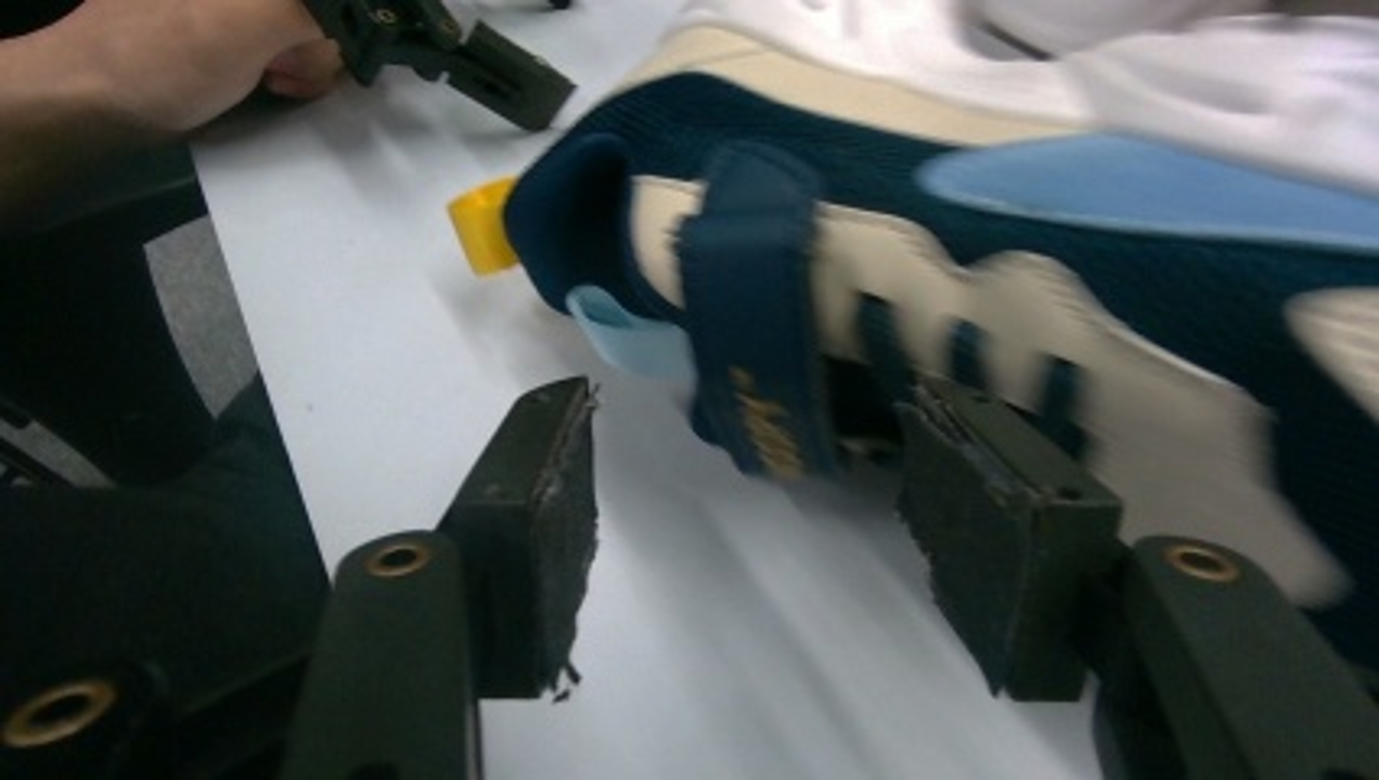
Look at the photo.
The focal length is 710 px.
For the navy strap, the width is 0.024 m.
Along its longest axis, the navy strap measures 0.068 m.
